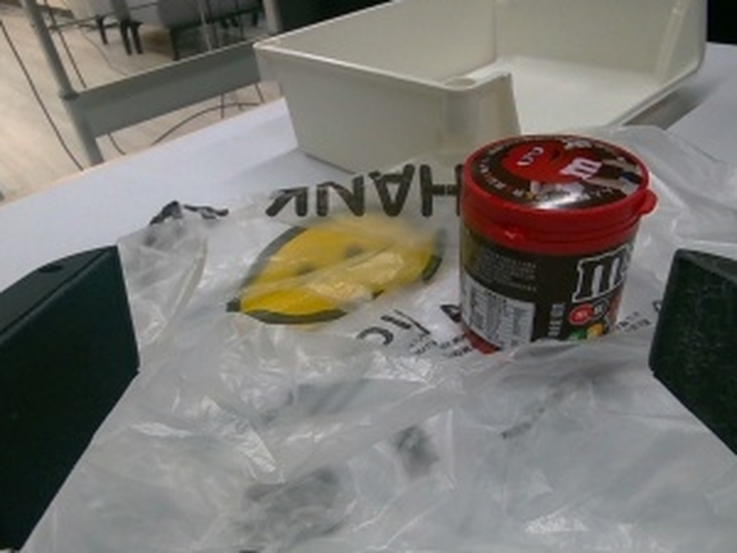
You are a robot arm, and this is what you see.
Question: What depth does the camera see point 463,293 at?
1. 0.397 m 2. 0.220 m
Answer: 2

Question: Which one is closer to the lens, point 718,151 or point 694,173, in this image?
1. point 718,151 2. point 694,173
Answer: 2

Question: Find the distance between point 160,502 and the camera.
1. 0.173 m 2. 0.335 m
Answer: 1

